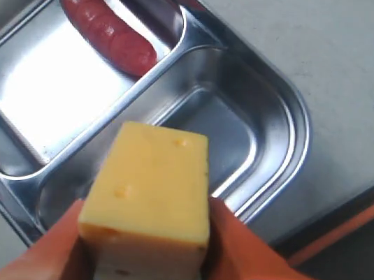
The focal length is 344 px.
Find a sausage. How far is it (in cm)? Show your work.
Pixel: (106, 26)
Endpoints: (87, 41), (115, 14)
Apparent span = sqrt((115 - 87)^2 + (41 - 14)^2) = 39 px
Real span ≈ 2.6 cm
Distance = focal length * real span / apparent span = 344 * 2.6 / 39 = 22.9 cm
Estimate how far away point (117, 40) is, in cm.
22.0
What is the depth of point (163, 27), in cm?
23.0
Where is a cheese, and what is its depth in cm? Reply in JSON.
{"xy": [151, 180], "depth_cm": 9.8}
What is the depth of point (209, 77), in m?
0.221
